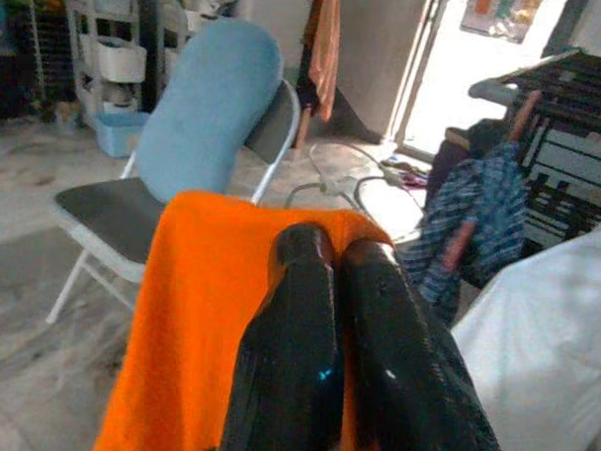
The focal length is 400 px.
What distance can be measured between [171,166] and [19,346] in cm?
58.7

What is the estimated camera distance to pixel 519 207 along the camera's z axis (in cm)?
57.2

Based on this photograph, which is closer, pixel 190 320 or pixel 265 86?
pixel 190 320

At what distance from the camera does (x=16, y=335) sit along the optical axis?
1.006 m

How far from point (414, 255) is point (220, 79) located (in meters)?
0.599

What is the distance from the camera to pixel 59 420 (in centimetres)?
86.1

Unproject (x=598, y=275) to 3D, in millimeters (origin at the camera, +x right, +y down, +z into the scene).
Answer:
(388, 65, 509)

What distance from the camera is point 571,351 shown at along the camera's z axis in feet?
1.846

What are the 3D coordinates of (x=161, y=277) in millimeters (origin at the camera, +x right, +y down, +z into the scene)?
(-54, 20, 154)

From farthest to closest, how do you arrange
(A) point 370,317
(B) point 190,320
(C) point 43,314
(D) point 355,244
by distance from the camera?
(C) point 43,314
(B) point 190,320
(D) point 355,244
(A) point 370,317

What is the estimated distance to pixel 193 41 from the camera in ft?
3.107

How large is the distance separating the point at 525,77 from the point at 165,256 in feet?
2.278

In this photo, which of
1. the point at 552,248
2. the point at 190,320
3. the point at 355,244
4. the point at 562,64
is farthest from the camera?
the point at 562,64

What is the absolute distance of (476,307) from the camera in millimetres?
532

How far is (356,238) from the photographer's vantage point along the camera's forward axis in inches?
3.56

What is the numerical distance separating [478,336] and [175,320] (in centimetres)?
50.8

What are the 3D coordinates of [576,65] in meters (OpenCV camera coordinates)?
(0.562, -0.325, 0.799)

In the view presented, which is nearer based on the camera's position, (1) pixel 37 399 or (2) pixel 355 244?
(2) pixel 355 244

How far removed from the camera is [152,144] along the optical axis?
3.177 feet

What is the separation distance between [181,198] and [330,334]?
0.339 feet

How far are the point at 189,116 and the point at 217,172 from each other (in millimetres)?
153

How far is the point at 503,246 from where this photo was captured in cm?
56.6

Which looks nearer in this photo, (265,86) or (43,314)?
(265,86)
